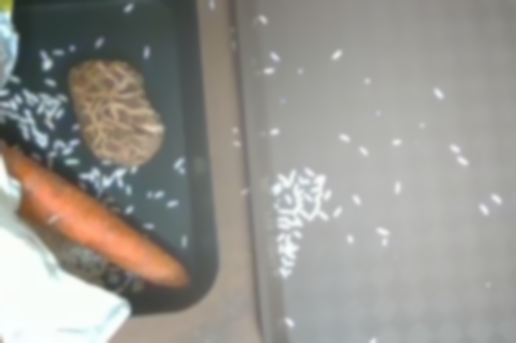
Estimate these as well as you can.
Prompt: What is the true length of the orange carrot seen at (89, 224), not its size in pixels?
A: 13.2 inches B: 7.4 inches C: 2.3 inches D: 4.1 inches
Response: D

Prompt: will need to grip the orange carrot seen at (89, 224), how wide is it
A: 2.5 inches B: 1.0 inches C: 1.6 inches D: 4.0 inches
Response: B

